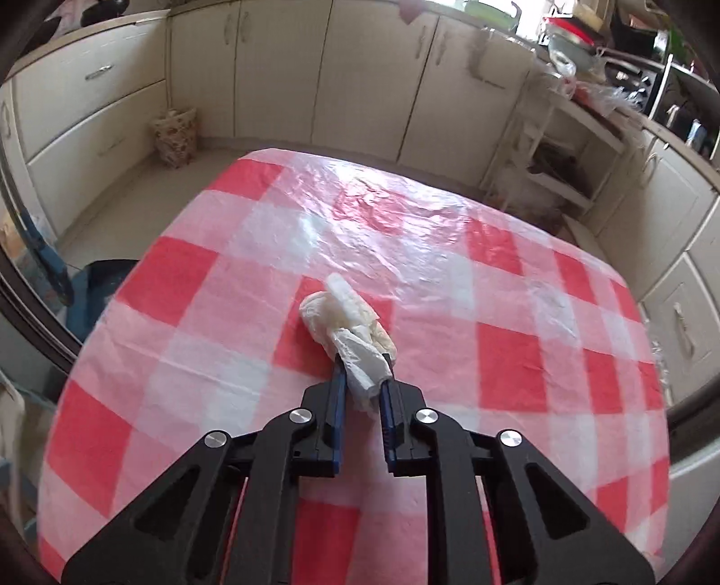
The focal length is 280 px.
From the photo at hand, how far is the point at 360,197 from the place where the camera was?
0.708 ft

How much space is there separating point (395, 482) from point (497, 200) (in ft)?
3.41

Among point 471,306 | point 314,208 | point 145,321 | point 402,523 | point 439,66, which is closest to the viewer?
point 402,523

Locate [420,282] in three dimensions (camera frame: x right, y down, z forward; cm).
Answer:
(3.9, -0.6, 17.2)

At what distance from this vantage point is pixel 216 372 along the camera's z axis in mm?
113

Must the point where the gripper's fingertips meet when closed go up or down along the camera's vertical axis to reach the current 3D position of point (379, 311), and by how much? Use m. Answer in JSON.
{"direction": "up", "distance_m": 0.024}

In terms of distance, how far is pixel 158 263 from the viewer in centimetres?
14.1

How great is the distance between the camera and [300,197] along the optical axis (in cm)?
20.2

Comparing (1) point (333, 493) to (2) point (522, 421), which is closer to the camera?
(1) point (333, 493)

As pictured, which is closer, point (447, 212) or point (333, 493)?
point (333, 493)

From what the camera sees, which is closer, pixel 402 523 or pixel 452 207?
pixel 402 523

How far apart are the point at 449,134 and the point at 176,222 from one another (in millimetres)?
1025

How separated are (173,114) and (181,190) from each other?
1.276 ft

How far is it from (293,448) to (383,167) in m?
1.14

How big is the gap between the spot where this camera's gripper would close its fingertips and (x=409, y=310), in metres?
0.05

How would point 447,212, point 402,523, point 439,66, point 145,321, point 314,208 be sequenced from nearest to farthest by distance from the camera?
point 402,523, point 145,321, point 314,208, point 447,212, point 439,66

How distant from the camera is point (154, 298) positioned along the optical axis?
0.415 ft

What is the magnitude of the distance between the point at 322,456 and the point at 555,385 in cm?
15.9

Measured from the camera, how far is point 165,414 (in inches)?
3.71

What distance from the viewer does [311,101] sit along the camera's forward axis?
87.0 cm

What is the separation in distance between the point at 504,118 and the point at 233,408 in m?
1.14

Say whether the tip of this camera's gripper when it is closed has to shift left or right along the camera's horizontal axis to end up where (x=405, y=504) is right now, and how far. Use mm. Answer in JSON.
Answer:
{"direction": "right", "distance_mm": 21}

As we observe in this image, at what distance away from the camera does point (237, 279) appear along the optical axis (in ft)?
0.48

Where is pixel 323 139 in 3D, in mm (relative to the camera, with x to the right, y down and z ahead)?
(-140, -619, 998)

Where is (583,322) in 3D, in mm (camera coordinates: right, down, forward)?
(198, 27, 182)

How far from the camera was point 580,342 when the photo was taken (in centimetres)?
16.7

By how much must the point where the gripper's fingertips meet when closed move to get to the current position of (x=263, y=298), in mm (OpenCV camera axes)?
(-51, -32, 13)
